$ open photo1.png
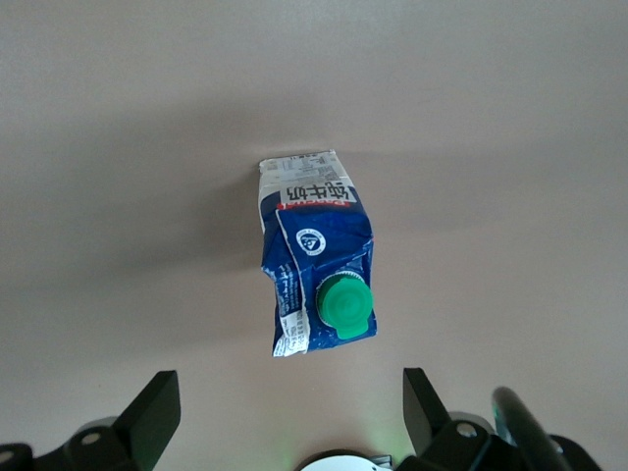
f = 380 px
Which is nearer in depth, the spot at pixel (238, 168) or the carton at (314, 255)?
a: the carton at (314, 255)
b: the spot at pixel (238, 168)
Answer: a
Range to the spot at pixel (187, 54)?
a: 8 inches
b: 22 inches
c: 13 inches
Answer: c
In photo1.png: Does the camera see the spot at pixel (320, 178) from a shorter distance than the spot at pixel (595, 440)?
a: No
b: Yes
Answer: b
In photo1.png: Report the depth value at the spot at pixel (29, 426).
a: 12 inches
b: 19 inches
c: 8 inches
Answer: b
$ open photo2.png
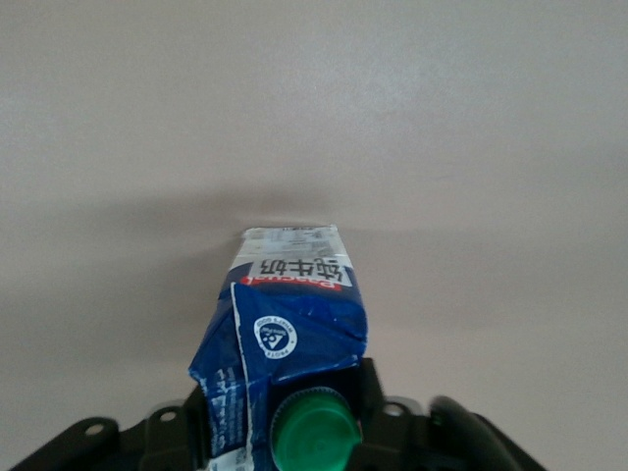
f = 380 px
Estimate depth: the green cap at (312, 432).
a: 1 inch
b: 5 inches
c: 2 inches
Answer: b
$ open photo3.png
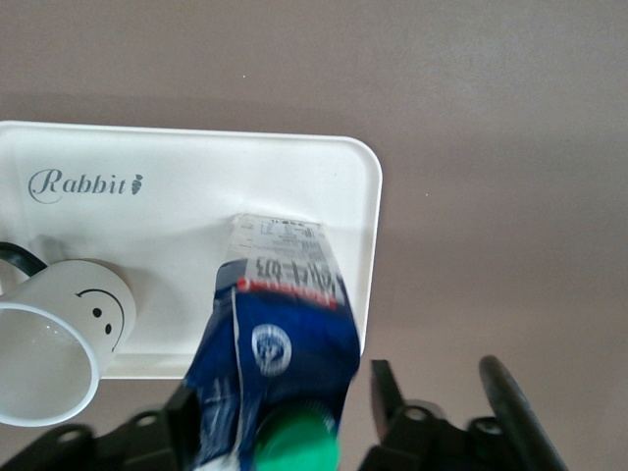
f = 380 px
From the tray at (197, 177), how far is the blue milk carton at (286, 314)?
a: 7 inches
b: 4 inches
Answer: a
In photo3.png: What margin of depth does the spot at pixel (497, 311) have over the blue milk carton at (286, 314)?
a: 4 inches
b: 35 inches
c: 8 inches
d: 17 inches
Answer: c
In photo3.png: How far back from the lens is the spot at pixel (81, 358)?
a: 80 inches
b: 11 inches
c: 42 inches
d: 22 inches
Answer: b
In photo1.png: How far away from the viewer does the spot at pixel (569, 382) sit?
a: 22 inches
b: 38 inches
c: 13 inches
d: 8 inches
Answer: a
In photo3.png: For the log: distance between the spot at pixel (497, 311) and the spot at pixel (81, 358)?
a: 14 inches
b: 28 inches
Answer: a
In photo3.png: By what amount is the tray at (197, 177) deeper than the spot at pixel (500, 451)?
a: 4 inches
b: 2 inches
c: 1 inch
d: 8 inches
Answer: d
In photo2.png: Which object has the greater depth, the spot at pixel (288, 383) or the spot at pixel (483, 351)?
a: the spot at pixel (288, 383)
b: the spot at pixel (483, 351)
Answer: b
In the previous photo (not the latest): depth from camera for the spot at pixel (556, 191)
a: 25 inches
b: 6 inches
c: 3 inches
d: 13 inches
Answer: d
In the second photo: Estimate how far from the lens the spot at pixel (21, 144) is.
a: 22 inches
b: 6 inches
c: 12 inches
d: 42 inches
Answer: c
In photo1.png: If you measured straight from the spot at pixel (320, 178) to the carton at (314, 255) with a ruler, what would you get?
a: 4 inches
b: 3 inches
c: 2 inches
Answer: a
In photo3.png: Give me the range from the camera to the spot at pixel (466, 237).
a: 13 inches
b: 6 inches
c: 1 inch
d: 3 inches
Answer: a
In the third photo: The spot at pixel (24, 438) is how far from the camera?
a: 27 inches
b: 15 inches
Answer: b
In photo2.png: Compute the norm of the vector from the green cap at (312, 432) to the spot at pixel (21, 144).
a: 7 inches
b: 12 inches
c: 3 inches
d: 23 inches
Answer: b
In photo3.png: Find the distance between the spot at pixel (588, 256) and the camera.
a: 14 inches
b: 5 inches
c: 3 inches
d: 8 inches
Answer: a
